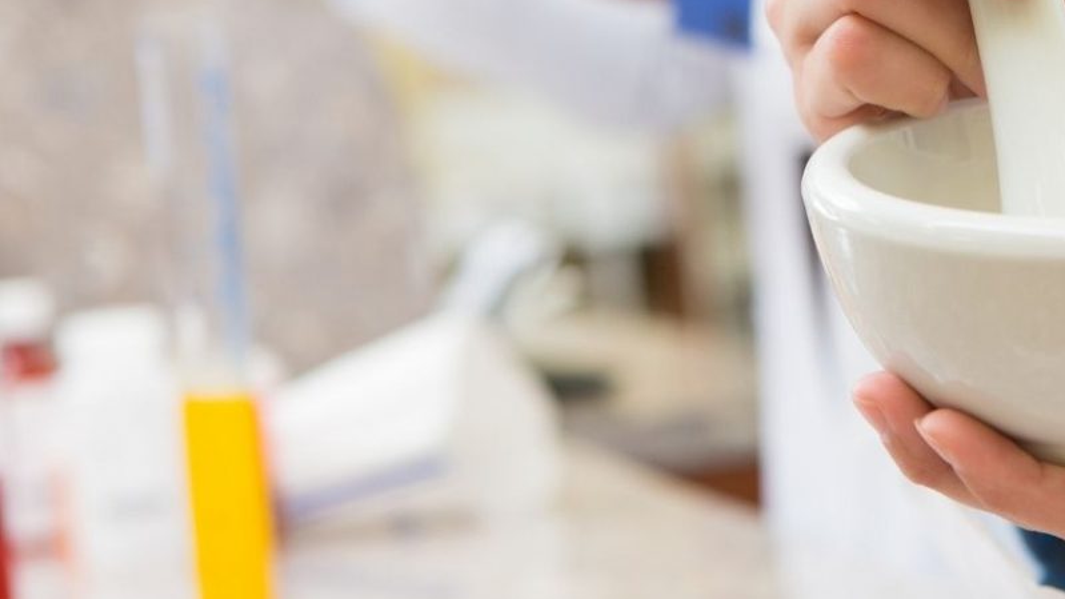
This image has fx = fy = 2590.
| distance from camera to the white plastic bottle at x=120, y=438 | 114.9 centimeters |
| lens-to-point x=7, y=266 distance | 132.6 centimeters |
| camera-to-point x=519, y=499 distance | 118.6 centimeters |
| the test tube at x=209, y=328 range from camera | 97.6 centimeters |
